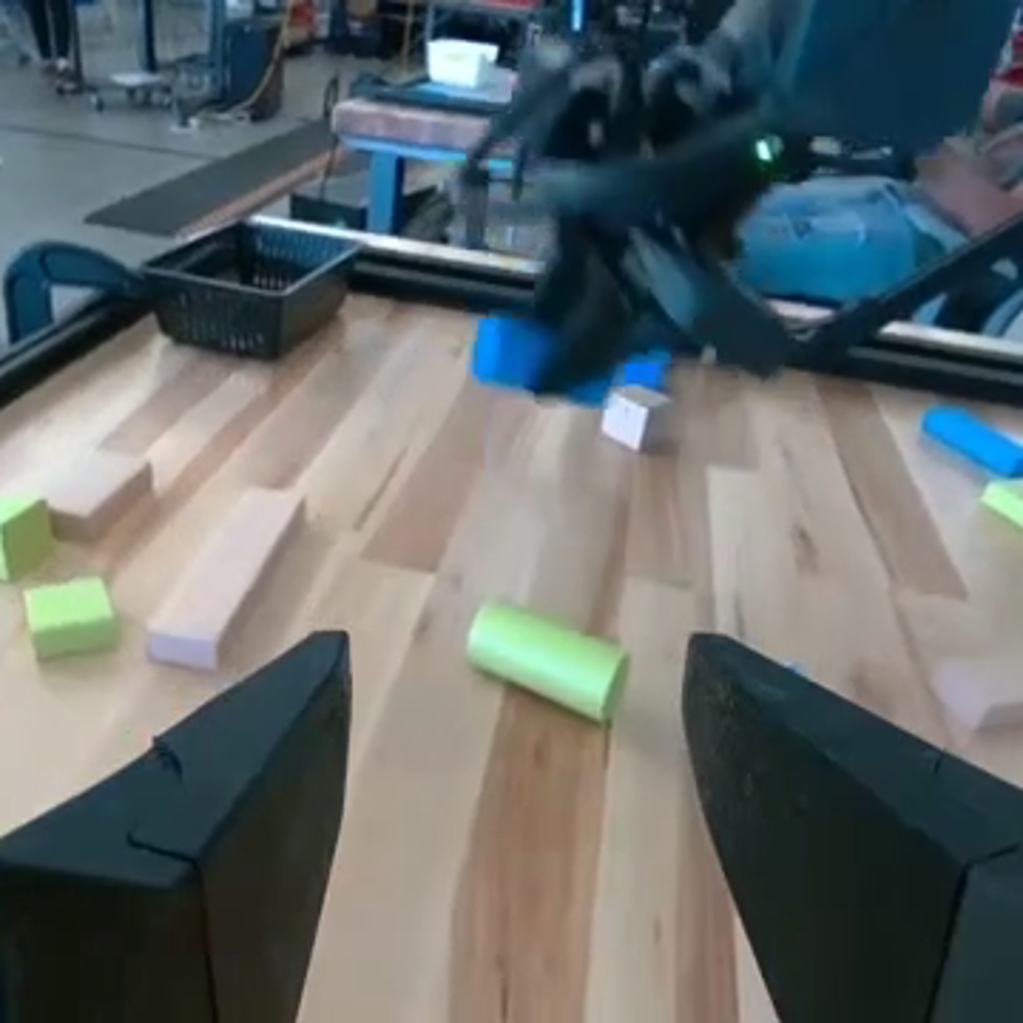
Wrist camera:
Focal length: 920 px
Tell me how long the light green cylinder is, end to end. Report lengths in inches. ~2.6 inches.
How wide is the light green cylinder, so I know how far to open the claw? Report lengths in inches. ~1.2 inches.
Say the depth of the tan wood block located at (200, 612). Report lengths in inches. ~15.1 inches.
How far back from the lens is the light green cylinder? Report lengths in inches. ~14.5 inches.
